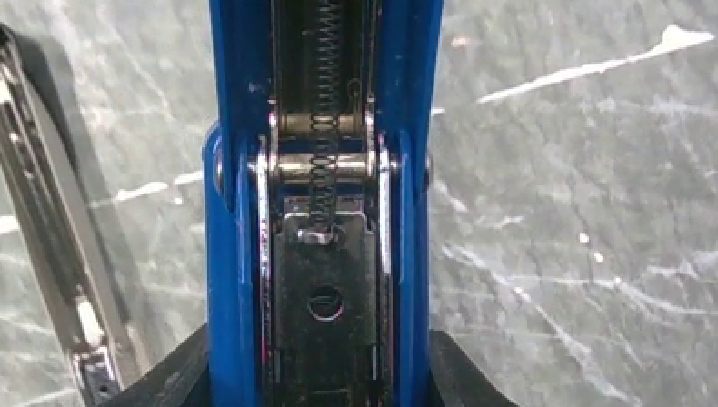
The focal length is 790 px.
- the point at (339, 326) distance from viewpoint (cm): 9.9
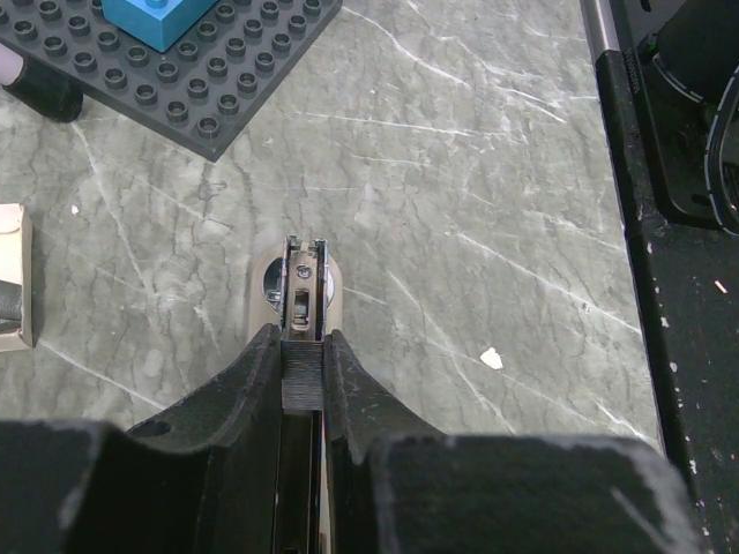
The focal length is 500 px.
- the point at (295, 513) distance from viewpoint (cm): 14.2
